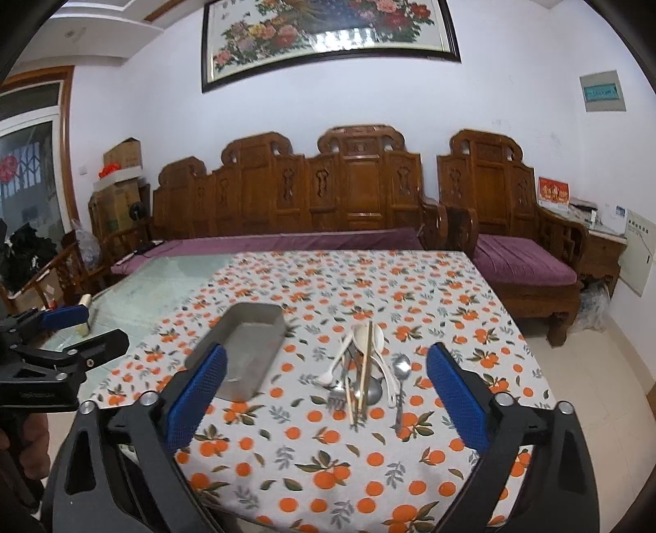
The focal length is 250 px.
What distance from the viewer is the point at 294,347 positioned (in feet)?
1.512

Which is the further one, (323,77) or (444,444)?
(323,77)

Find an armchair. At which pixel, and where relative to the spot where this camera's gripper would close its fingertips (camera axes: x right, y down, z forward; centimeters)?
(517, 230), offset (118.3, -32.5, 109.3)

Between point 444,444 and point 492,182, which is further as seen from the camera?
point 492,182

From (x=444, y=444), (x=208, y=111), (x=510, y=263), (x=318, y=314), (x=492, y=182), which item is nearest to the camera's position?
(x=444, y=444)

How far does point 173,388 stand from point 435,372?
0.377 ft

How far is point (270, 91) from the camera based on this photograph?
1.320m

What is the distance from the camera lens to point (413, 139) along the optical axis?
4.258 feet

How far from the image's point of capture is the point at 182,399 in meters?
0.073

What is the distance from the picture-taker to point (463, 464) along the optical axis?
214 millimetres

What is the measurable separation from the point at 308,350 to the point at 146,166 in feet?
7.732

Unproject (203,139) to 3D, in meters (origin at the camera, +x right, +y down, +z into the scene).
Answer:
(-0.924, -1.035, 1.540)

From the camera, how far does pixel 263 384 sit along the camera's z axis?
379 millimetres

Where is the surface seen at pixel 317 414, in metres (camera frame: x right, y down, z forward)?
(-0.013, 0.197, 0.324)

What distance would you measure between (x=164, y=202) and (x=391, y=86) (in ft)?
6.300

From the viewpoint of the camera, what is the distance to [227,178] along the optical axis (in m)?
1.584

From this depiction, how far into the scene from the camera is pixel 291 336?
0.491 m

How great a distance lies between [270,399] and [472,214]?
906 millimetres
